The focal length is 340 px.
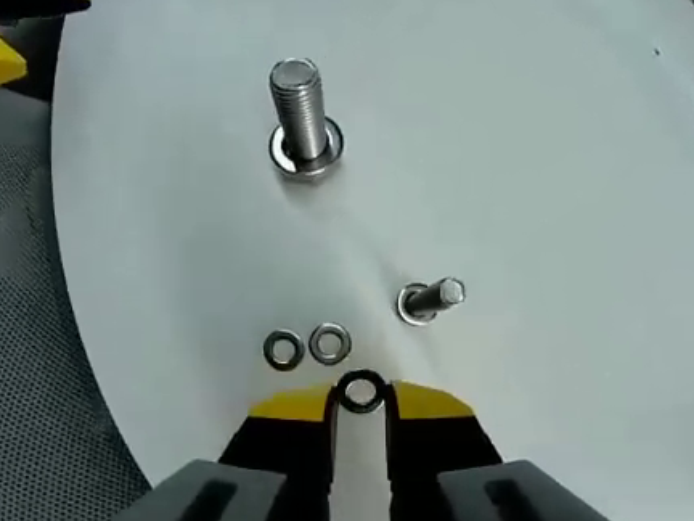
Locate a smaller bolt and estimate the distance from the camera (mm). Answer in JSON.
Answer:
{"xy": [429, 301], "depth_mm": 116}

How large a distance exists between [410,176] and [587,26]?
27.9 cm

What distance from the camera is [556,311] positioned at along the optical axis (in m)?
0.160

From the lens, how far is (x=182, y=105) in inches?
7.33

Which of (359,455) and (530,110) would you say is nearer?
(359,455)

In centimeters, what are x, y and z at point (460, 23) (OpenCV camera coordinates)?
(8.8, -17.9, 20.2)

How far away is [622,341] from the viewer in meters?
0.156

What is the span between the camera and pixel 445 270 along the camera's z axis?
16.5cm

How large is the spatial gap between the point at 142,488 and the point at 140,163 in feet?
0.671

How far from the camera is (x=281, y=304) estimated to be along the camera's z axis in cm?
16.2

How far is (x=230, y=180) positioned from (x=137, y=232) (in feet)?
0.211

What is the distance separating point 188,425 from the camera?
148 millimetres

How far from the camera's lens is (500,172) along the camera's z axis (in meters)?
0.176

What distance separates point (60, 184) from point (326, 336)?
21.9 centimetres

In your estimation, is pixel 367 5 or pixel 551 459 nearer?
pixel 551 459

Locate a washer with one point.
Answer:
(362, 393)

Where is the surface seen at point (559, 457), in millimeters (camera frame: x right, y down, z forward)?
(122, 117, 143)

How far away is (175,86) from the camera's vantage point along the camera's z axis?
0.624 feet

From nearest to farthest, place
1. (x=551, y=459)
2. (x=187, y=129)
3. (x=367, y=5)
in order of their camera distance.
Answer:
(x=551, y=459)
(x=187, y=129)
(x=367, y=5)

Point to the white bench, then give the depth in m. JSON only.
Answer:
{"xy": [582, 94], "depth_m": 0.191}
